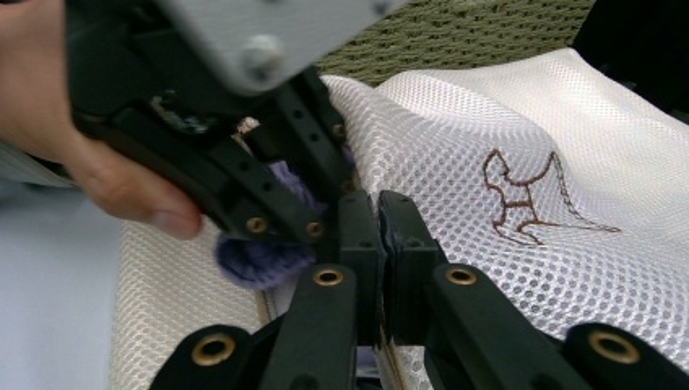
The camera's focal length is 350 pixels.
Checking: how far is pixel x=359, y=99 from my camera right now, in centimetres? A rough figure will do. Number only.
15
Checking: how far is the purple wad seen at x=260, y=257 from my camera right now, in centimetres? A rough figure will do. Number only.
15
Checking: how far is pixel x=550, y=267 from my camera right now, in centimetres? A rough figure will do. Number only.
14
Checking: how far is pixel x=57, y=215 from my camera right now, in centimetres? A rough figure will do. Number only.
21
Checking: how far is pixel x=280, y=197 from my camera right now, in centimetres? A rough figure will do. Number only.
10
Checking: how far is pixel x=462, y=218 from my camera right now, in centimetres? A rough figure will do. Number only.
15
